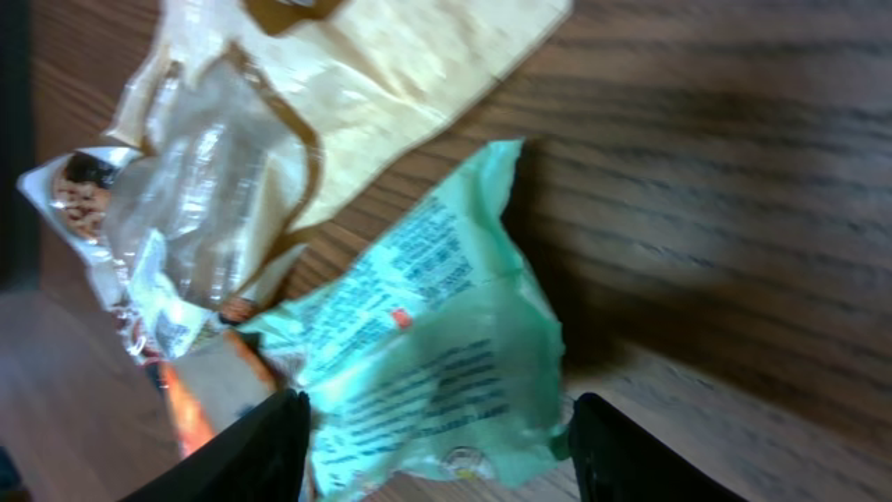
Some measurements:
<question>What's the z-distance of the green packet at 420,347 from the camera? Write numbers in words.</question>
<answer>Ten centimetres</answer>
